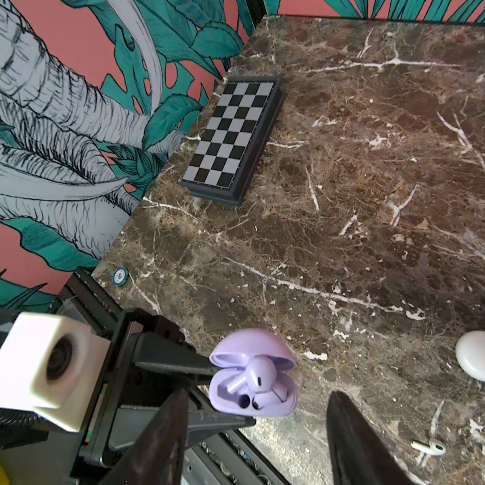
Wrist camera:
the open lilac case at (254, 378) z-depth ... 5.5 in
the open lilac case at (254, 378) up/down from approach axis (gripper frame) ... 1.2 in down
